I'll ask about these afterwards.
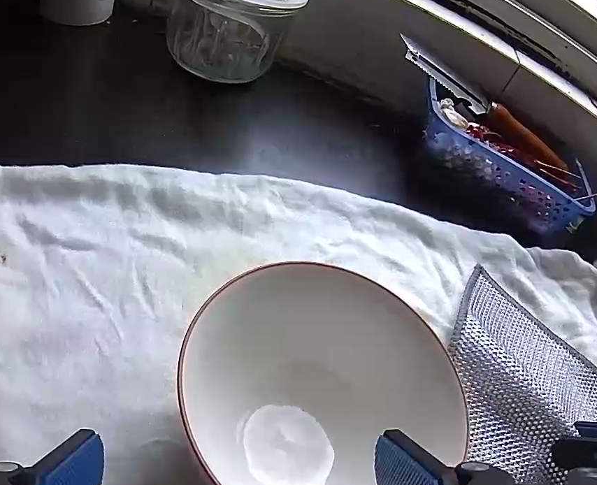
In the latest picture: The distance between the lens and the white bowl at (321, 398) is 0.221 metres.
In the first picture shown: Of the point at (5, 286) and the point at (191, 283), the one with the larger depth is the point at (191, 283).
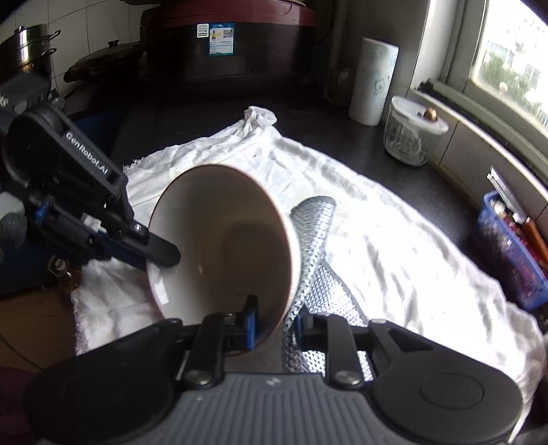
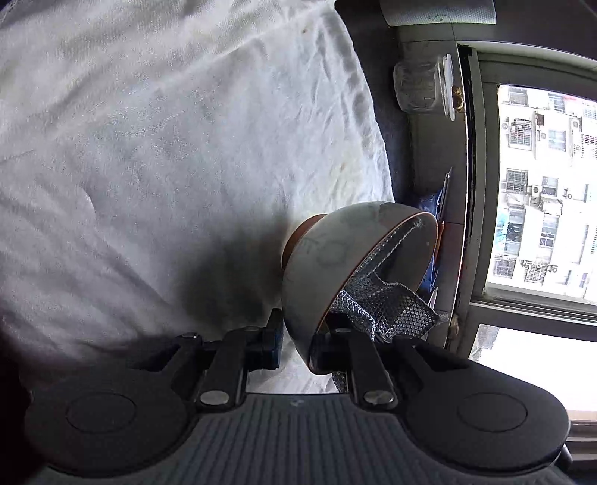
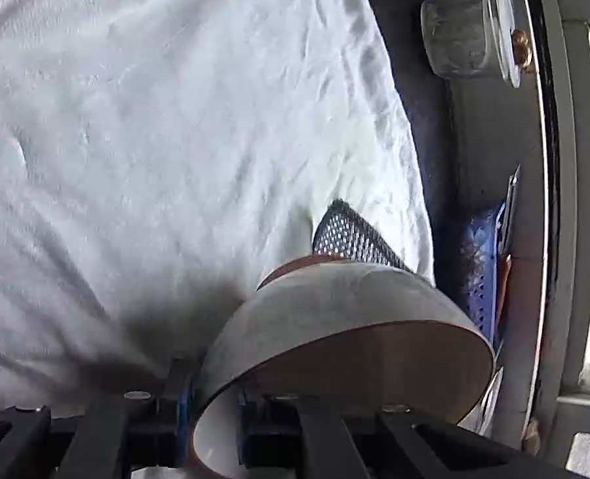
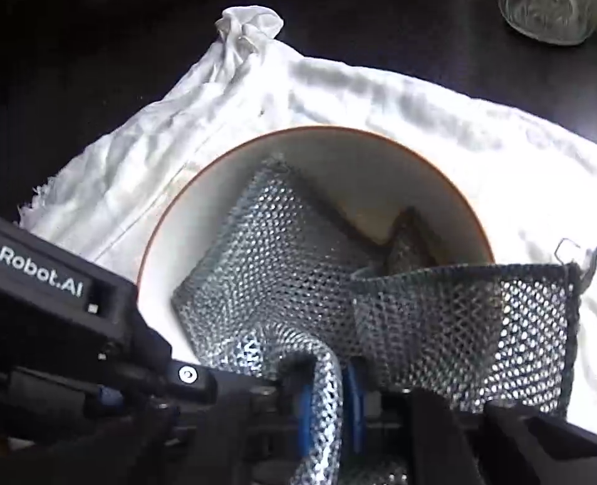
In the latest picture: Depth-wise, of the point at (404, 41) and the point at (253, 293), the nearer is the point at (253, 293).
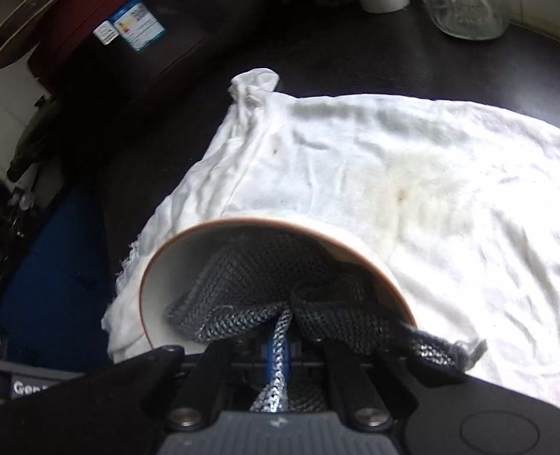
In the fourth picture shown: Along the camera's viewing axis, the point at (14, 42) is 0.110 metres out.
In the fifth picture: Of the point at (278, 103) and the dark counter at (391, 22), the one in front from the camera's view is the point at (278, 103).
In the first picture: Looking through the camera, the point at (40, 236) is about 0.249 metres away.
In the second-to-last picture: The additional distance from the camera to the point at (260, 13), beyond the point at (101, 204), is 0.113 metres.
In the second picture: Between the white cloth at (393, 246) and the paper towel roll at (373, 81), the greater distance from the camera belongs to the paper towel roll.
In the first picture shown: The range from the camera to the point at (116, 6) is 0.446 metres.
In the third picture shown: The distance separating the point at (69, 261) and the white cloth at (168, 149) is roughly 0.061 metres.
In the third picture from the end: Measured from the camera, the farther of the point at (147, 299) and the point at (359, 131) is the point at (359, 131).
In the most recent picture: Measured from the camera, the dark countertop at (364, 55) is 0.290 metres away.
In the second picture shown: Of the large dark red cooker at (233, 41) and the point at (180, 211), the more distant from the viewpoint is the large dark red cooker at (233, 41).
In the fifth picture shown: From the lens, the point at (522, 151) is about 0.247 metres away.
